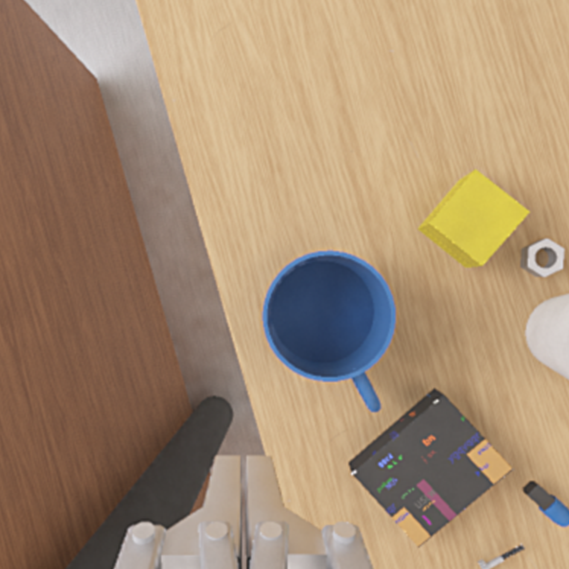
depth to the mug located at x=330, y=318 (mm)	428
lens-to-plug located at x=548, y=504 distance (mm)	414
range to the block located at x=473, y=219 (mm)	394
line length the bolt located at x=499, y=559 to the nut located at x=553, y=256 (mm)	244
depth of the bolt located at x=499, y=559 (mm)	420
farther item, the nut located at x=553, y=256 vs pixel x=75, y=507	pixel x=75, y=507
